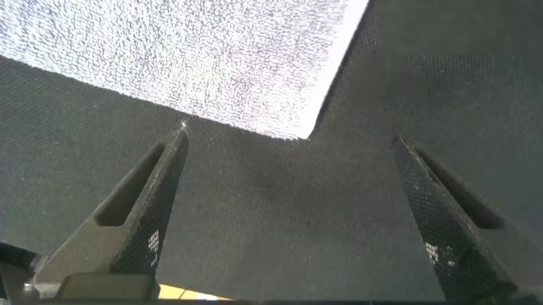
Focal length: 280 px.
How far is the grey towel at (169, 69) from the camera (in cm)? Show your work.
Actual span ≈ 16.1 cm
Edges: (42, 69), (336, 69)
Span in the image = 336 - 42 = 294 px
Depth = focal length × actual span / span in the image = 280 × 16.1 / 294 = 15.3 cm
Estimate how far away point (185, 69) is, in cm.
14.7
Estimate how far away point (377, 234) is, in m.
0.21
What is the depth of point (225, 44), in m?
0.14
